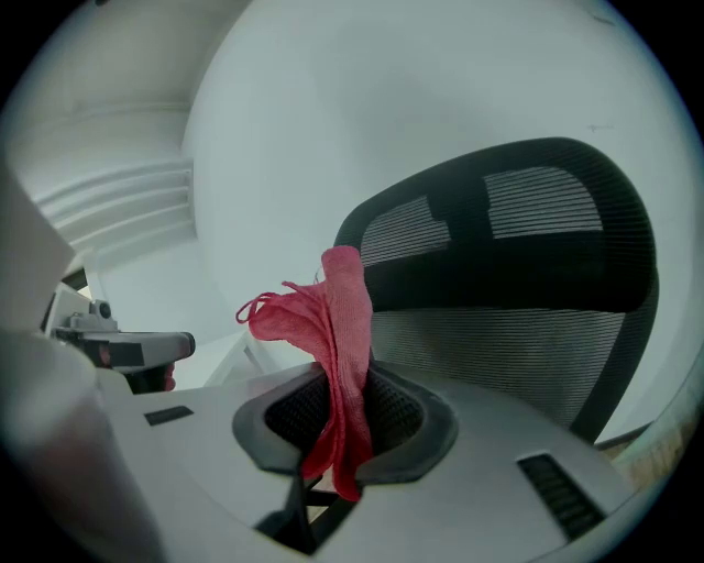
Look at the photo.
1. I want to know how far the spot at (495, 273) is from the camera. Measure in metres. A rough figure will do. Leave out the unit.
0.15
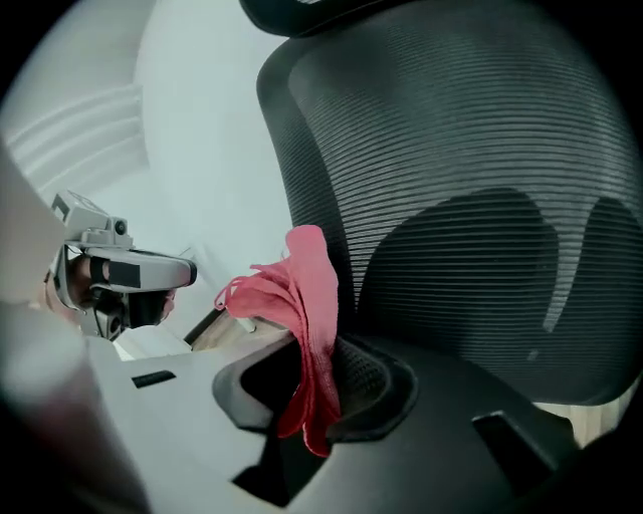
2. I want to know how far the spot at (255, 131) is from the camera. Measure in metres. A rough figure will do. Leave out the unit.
0.26
